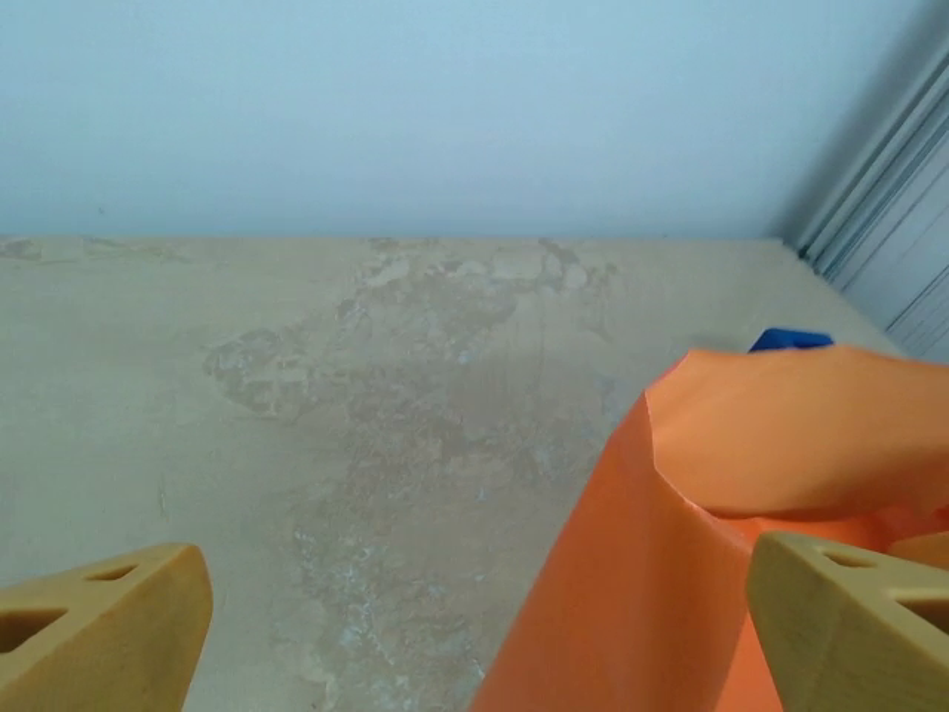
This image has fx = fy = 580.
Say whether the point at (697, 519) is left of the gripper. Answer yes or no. no
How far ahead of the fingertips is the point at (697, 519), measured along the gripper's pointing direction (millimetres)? about 13 millimeters
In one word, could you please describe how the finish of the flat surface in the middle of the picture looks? Worn
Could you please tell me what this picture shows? Two yellowish gripper fingers are over a worn, pale surface, with a folded orange sheet-like item on the right, a small part of something blue behind it, and a pale wall at the back.
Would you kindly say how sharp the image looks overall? Soft and slightly blurry
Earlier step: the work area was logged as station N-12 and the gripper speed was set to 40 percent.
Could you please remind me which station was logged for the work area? Station N-12
